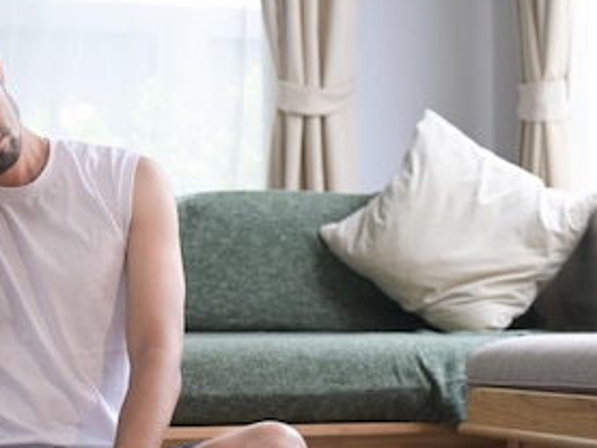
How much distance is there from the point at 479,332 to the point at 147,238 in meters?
1.67

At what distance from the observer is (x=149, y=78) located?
4.96 metres

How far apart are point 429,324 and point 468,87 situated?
1331 mm

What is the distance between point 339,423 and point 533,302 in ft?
3.15

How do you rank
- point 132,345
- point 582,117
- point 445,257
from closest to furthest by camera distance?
point 132,345, point 445,257, point 582,117

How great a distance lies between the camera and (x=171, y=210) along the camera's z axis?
2606 millimetres

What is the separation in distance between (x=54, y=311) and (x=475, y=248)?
1880 mm

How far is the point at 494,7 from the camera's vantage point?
5.40 meters

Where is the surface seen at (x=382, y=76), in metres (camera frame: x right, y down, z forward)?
(0.26, -0.45, 5.29)

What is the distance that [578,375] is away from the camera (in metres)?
3.07

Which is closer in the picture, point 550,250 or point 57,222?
point 57,222

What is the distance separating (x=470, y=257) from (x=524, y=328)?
1.01ft

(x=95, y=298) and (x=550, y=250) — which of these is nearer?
(x=95, y=298)

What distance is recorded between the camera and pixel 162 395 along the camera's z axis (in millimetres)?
2418

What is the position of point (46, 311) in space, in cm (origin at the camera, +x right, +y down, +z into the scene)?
(-37, 13, 252)

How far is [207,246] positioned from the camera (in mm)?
4274

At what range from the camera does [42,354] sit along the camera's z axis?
2488 mm

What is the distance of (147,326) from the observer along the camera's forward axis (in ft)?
8.13

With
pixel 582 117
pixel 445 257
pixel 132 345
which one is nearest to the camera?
pixel 132 345

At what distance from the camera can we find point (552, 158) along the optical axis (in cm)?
497

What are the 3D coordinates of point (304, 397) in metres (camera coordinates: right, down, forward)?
(0.01, 0.36, 3.56)

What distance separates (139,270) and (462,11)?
305cm
